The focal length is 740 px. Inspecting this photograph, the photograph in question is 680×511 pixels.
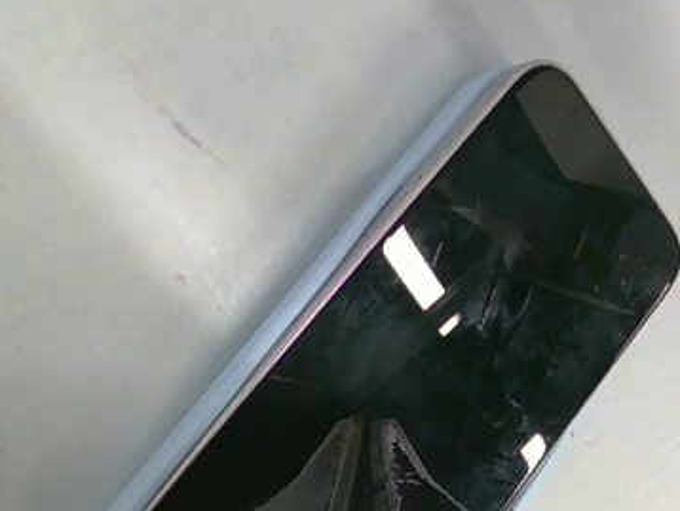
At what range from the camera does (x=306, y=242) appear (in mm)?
163

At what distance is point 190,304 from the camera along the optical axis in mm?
151

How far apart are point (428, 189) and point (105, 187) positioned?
6.6cm

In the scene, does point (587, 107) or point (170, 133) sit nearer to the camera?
point (170, 133)

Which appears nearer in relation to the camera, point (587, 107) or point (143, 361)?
point (143, 361)

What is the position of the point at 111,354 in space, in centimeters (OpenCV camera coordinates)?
(-4.4, 1.9, 14.4)

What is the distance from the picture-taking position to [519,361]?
17.4cm

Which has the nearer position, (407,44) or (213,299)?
(213,299)

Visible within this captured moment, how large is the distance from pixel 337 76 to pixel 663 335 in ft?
0.392

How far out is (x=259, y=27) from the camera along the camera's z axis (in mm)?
159

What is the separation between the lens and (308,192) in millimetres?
163

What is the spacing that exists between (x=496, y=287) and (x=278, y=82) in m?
0.066

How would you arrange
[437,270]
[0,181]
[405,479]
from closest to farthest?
[405,479]
[0,181]
[437,270]

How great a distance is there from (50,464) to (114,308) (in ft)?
0.105

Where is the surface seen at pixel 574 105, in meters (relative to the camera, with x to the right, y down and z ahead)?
(0.056, -0.035, 0.178)

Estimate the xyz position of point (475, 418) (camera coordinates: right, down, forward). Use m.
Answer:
(0.032, 0.038, 0.169)

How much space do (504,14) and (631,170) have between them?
0.050m

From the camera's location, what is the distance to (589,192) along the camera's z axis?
0.182 metres

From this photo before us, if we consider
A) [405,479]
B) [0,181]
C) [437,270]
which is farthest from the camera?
[437,270]

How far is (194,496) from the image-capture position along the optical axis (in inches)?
5.52

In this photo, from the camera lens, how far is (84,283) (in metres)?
0.143

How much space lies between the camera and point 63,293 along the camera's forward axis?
5.56 inches

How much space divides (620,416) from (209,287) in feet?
0.399
